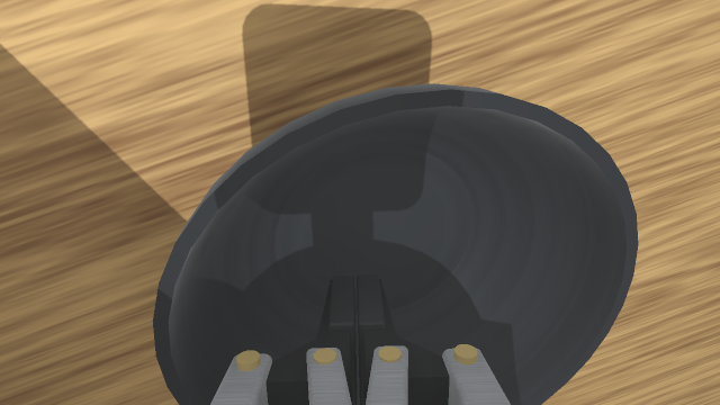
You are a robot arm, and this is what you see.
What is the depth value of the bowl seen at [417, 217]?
14.2 cm.
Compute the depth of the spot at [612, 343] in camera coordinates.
20.2 cm.
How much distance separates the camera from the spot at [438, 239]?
14.8 cm.
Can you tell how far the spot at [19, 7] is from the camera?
9.9 cm.
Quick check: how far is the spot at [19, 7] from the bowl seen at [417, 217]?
11.1 cm.
